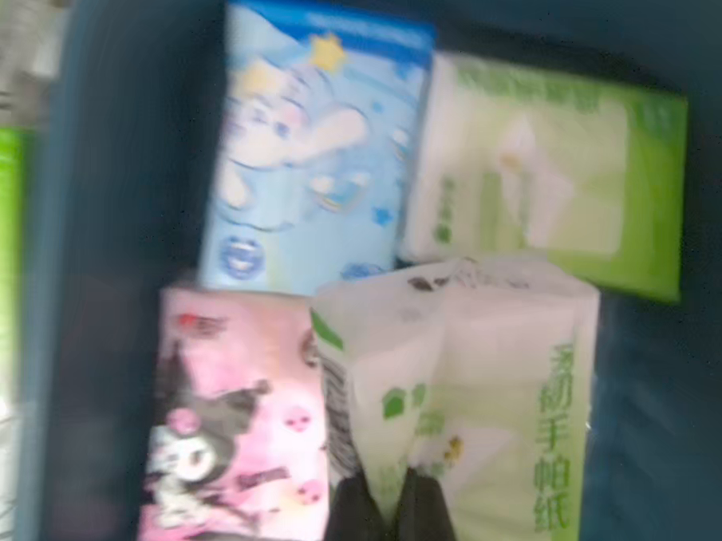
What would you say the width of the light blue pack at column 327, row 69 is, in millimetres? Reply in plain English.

Somewhere near 48 millimetres.

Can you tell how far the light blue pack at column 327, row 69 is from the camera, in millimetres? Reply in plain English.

Approximately 134 millimetres.

